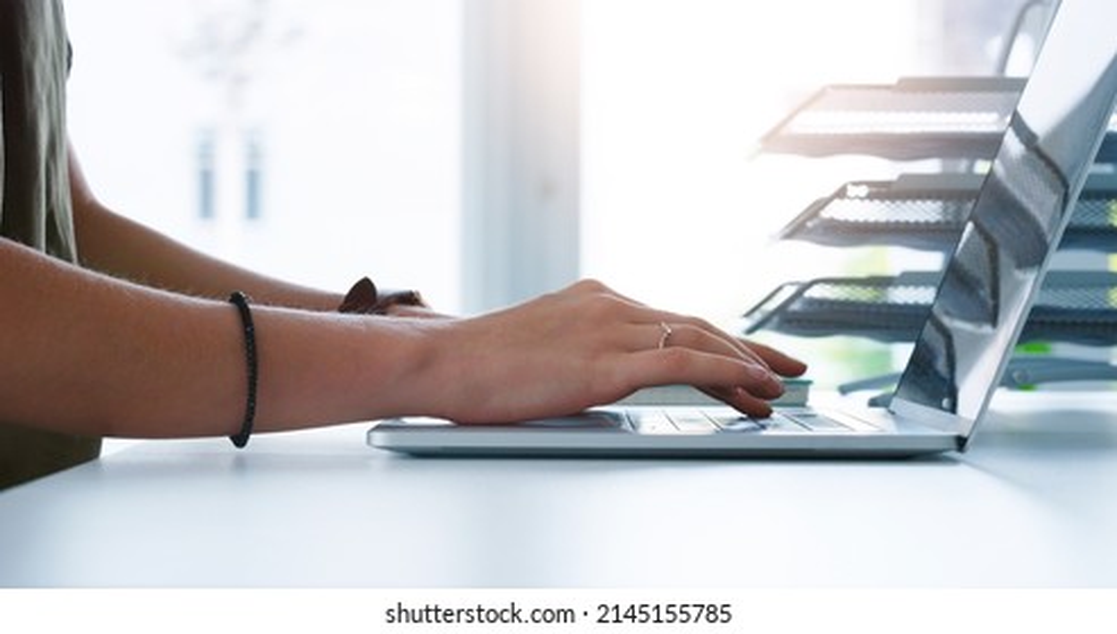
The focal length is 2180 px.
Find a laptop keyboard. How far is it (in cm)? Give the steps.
Position in the image: (730, 422)
Edge pixels: (628, 420), (853, 429)
Span in the image = √((853 − 628)² + (429 − 420)²) = 225 px
True span ≈ 9.8 cm
Depth = focal length × true span ÷ span in the image = 2180 × 9.8 ÷ 225 = 95.0 cm
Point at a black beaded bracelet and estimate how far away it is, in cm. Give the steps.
Position in the image: (252, 367)
Edge pixels: (245, 295), (248, 442)
Span in the image = √((248 − 245)² + (442 − 295)²) = 147 px
True span ≈ 6.0 cm
Depth = focal length × true span ÷ span in the image = 2180 × 6.0 ÷ 147 = 89.0 cm
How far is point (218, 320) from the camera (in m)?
0.88
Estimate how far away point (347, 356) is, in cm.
90.0
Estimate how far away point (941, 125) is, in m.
1.21
